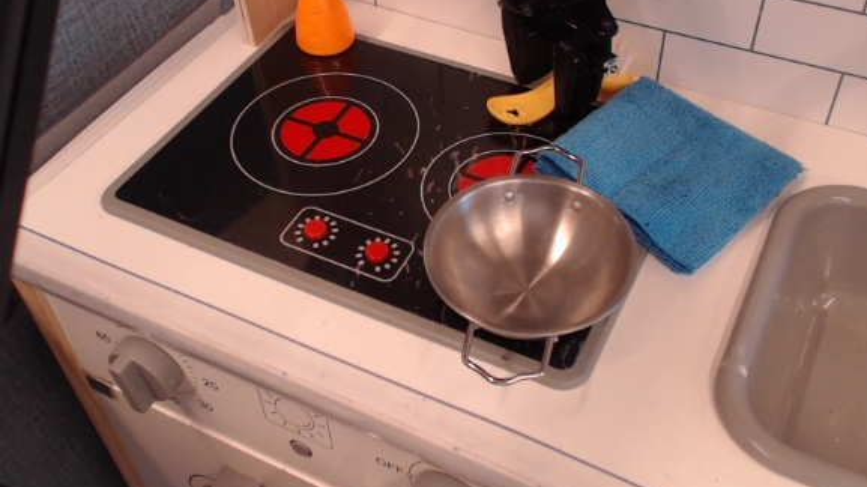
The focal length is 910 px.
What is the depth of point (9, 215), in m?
0.182
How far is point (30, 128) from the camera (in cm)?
18.1
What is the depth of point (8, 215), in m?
0.182
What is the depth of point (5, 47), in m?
0.170
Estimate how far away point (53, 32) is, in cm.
18.0
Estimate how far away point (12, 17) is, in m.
0.170
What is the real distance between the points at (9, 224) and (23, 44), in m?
0.036
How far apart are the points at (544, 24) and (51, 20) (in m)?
0.360
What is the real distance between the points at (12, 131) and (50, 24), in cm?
2.2
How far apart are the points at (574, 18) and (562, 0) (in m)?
0.016
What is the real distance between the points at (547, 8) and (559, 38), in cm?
2.2
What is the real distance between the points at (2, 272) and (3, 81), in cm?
3.9
